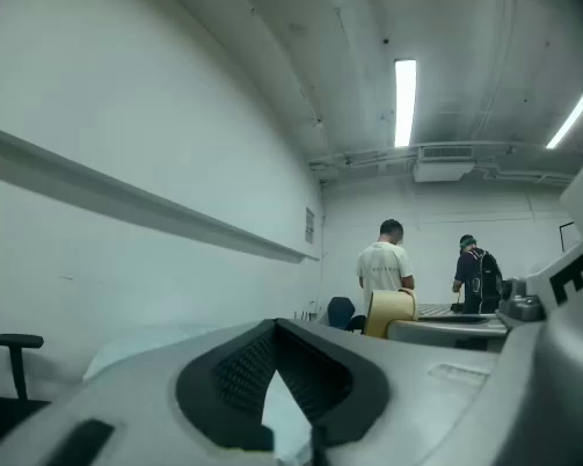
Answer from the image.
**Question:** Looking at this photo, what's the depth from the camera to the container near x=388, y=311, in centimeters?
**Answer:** about 16.3 centimeters

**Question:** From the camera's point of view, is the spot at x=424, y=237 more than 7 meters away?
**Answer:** no

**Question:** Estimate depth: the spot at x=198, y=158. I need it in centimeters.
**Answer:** about 99.4 centimeters

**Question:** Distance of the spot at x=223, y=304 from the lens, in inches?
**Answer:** about 52.1 inches

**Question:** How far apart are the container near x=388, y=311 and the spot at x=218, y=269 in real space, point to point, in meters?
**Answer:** about 1.359 meters

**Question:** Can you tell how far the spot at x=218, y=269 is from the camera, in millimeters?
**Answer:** about 1314 millimeters

